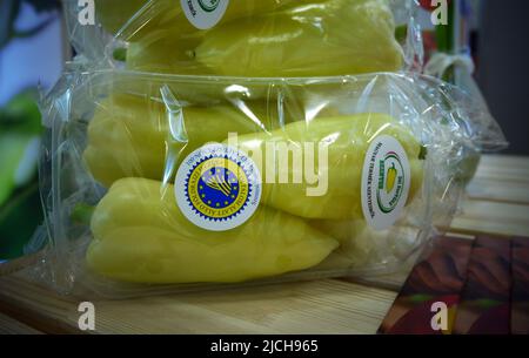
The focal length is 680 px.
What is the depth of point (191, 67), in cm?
37.3
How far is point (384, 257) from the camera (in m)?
0.383
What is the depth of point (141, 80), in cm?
35.3
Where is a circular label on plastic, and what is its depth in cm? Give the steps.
Pixel: (384, 182)
Edge pixels: (381, 229), (388, 136)
Size in pixels = √((388 − 381)² + (229 − 136)²) = 93 px
Real size ≈ 4.9 cm
Distance = focal length × real size ÷ size in pixels = 680 × 4.9 ÷ 93 = 35.8 cm
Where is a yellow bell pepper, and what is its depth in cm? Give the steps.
Pixel: (193, 249)
Edge pixels: (92, 230), (329, 251)
Size in pixels = √((329 − 92)² + (251 − 230)²) = 238 px
Real size ≈ 12.0 cm
Distance = focal length × real size ÷ size in pixels = 680 × 12.0 ÷ 238 = 34.3 cm
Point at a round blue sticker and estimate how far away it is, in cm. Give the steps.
Pixel: (218, 187)
Edge pixels: (186, 159), (250, 216)
Size in pixels = √((250 − 186)² + (216 − 159)²) = 86 px
Real size ≈ 4.3 cm
Distance = focal length × real size ÷ size in pixels = 680 × 4.3 ÷ 86 = 34.0 cm
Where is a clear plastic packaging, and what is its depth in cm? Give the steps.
Pixel: (247, 177)
Edge pixels: (46, 195), (501, 146)
Size in pixels = √((501 − 46)² + (195 − 146)²) = 458 px
Real size ≈ 23.9 cm
Distance = focal length × real size ÷ size in pixels = 680 × 23.9 ÷ 458 = 35.5 cm
